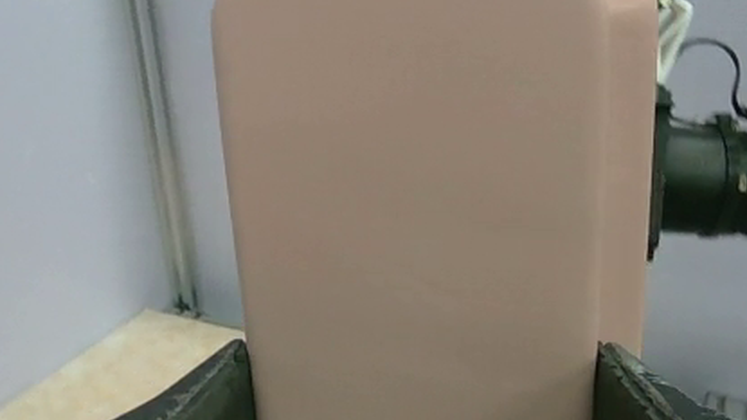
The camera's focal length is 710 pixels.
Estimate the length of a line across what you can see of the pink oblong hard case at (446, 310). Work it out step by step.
Actual size ≈ 8.0 cm
Edge pixels: (245, 310), (641, 310)
Size in pixels = 641 - 245 = 396 px
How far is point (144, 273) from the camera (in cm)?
97.7
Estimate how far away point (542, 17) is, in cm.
11.3
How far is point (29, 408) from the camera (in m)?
0.787
